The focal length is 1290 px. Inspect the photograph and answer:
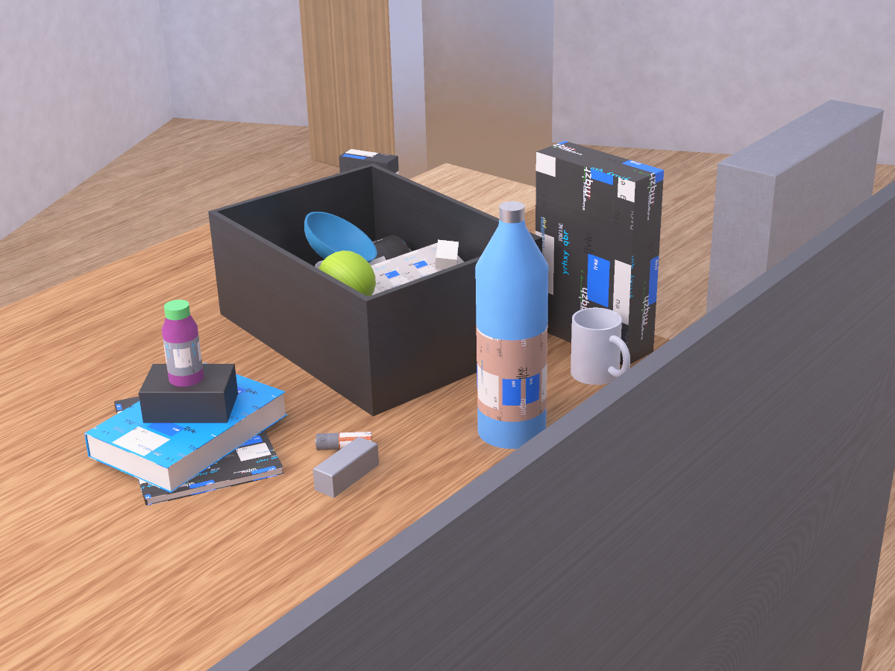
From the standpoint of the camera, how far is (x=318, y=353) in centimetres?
176.3

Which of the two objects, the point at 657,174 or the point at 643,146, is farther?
the point at 643,146

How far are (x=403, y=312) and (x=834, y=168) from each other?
2.06 meters

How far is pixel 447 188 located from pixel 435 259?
1595 millimetres

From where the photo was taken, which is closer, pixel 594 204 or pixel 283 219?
pixel 594 204

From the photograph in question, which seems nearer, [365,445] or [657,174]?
[365,445]

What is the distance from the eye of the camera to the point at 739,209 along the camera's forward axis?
10.513ft

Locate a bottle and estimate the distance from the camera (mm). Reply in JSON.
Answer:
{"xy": [512, 333], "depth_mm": 1545}

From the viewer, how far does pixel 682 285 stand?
13.494ft

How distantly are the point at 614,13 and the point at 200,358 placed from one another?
3.79m

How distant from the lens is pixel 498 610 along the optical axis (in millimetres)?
992

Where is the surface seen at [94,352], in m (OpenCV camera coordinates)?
(-0.515, 0.024, 1.876)

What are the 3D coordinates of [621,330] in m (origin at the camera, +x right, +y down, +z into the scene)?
(0.241, -0.007, 1.782)

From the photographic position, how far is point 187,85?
5.66 meters

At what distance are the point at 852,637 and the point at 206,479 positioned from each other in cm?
92.4

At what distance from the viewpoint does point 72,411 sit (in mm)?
1729

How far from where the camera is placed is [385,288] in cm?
182.4

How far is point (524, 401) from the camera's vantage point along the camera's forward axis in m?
1.59
